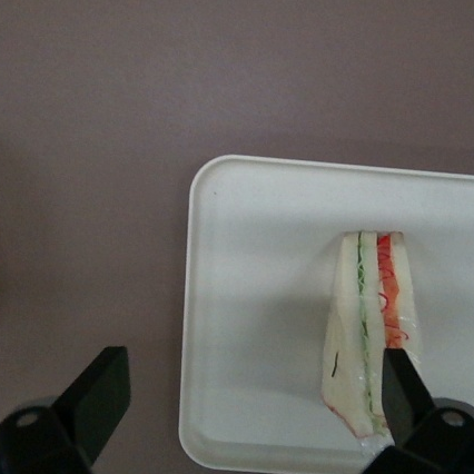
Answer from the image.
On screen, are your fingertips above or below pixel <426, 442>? The fingertips appear above pixel <426, 442> in the photo.
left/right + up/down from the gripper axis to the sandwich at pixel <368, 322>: The sideways and vertical offset from the gripper's axis to the sandwich at pixel <368, 322> is 6.4 centimetres to the right and 3.9 centimetres down.
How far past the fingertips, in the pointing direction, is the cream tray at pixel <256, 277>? About 18.4 centimetres, forward only.
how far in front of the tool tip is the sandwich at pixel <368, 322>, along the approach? It's 11.8 centimetres.
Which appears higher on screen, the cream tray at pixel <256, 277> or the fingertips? The cream tray at pixel <256, 277> is higher in the frame.
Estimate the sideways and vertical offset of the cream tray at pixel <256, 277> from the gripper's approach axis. Move the gripper 1.5 centimetres to the left and 2.9 centimetres down.
